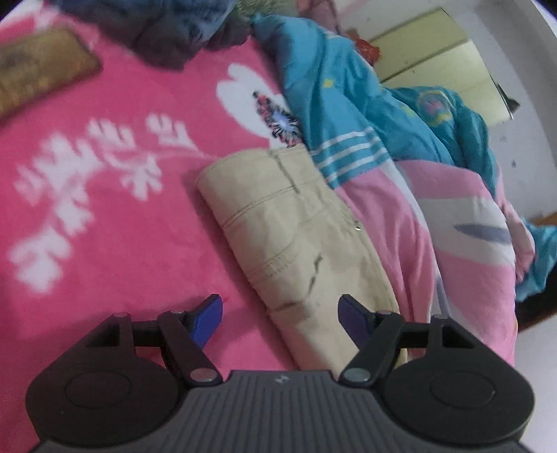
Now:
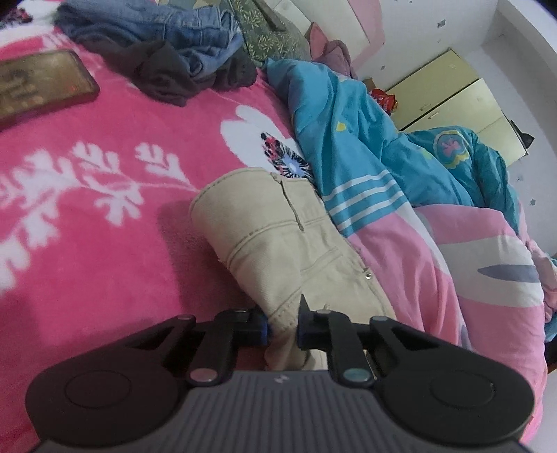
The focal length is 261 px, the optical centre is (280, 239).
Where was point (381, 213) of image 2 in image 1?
[365, 168]
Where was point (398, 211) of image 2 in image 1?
[380, 167]
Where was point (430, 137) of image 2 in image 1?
[413, 94]
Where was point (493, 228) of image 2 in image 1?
[470, 188]
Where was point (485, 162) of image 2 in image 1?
[467, 124]
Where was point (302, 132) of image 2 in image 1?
[290, 88]
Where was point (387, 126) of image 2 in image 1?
[372, 83]
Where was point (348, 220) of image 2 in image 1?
[334, 173]
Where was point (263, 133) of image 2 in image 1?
[255, 92]
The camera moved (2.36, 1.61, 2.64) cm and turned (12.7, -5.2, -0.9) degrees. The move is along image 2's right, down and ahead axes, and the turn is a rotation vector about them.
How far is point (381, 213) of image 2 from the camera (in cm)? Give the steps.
In image 1: (365, 168)
Lens distortion: too large to triangulate
Estimated depth ≈ 40.0 cm
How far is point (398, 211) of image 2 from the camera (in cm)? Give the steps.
In image 1: (380, 167)
Lens distortion: too large to triangulate
Estimated depth ≈ 40.3 cm
